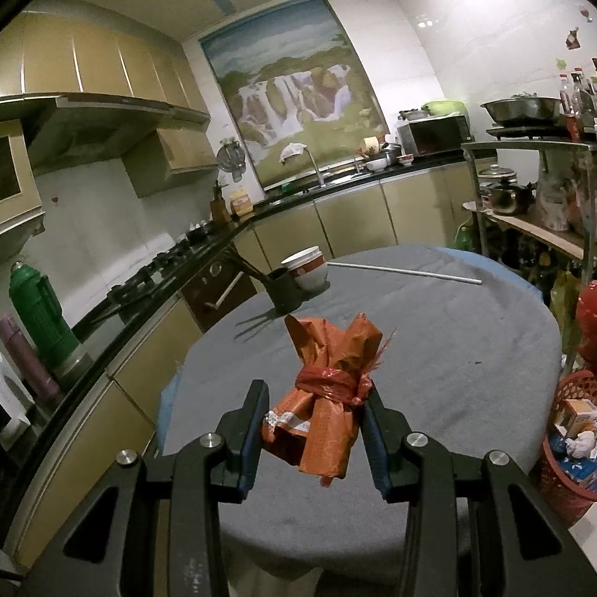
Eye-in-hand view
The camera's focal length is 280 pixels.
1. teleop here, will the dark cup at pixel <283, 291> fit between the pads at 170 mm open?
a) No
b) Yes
b) Yes
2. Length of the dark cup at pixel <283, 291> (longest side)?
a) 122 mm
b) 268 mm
a) 122 mm
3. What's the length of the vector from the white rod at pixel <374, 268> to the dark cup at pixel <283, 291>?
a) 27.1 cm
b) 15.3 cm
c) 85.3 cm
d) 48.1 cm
a) 27.1 cm
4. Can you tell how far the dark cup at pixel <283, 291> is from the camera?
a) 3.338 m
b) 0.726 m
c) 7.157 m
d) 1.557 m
b) 0.726 m
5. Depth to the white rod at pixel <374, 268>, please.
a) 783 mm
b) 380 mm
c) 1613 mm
a) 783 mm
